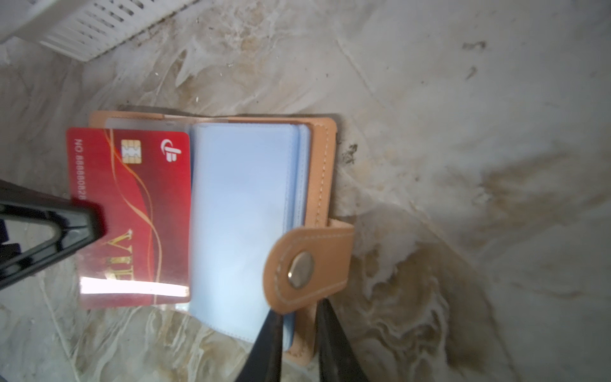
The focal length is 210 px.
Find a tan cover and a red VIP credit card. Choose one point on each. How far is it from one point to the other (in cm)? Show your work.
Tan cover: at (324, 165), depth ≈ 9.3 cm
Red VIP credit card: at (132, 198), depth ≈ 11.1 cm
Gap in the image plane ≈ 9.9 cm
Depth gap = 11.1 − 9.3 = 1.8 cm
Distance = √(gap in the image plane² + depth gap²) = √(9.9² + 1.8²) = 10.1 cm
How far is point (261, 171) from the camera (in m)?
0.098
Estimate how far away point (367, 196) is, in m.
0.092
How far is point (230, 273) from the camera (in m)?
0.104
